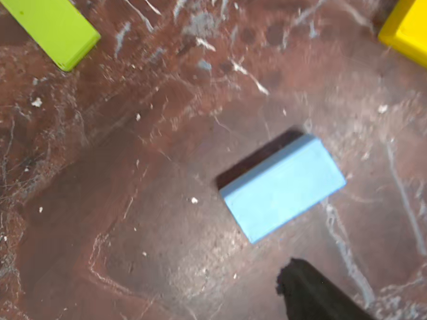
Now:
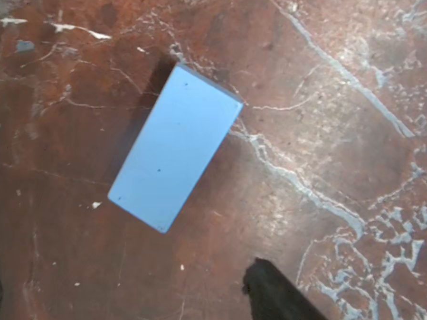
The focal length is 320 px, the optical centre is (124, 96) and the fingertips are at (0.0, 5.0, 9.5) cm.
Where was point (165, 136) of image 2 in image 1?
[286, 178]
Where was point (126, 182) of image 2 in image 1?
[245, 196]
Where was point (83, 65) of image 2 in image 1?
[239, 101]
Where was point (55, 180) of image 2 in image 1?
[173, 167]
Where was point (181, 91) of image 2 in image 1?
[312, 155]
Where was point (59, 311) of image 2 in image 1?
[116, 269]
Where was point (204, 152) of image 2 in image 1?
[307, 202]
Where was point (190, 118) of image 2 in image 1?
[308, 175]
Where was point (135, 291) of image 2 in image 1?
[189, 279]
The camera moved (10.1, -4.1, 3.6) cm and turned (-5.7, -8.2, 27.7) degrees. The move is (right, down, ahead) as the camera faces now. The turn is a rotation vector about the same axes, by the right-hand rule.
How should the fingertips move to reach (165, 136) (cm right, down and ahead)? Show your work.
Same point in image 1: (286, 178)
Lens distortion: small
Corrected for the turn = (286, 178) rotated by (5.7, 8.2, -27.7) degrees = (360, 49)
Shift in x = 360 - 165 = 195 px
Pixels from centre = 360 - 124 = 236 px
Depth = (focal length × move right - pixels from centre × move ahead) / shift = (320 × 10.1 - 236 × 3.6) / 195 = (3232 - 849.6) / 195 = 2382.4 / 195 = 12.2 cm
Right of the camera = (x - centre x) × depth / focal length = (165 - 124) × 12.2 / 320 = 1.6 cm
Down from the camera = (y - centre y) × depth / focal length = (136 - 96) × 12.2 / 320 = 1.5 cm
From the fingertips = (right, down, depth) - fingertips = (1.6, 1.5, 12.2) - (0.0, 5.0, 9.5) = (1.6, -3.5, 2.7) cm
Would the fingertips close on that exact spot? no
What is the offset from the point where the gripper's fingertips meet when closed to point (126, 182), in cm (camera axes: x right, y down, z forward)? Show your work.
Same point in image 1: (245, 196)
Lens distortion: small
Corrected for the turn = (245, 196) rotated by (5.7, 8.2, -27.7) degrees = (324, 87)
Shift in x = 324 - 126 = 198 px
Pixels from centre = 324 - 124 = 200 px
Depth = (focal length × move right - pixels from centre × move ahead) / shift = (320 × 10.1 - 200 × 3.6) / 198 = (3232 - 720) / 198 = 2512 / 198 = 12.7 cm
Right of the camera ≈ 0.1 cm
Down from the camera ≈ 3.2 cm
From the fingertips = (right, down, depth) - fingertips = (0.1, 3.2, 12.7) - (0.0, 5.0, 9.5) = (0.1, -1.8, 3.2) cm
Would the fingertips close on that exact spot? no
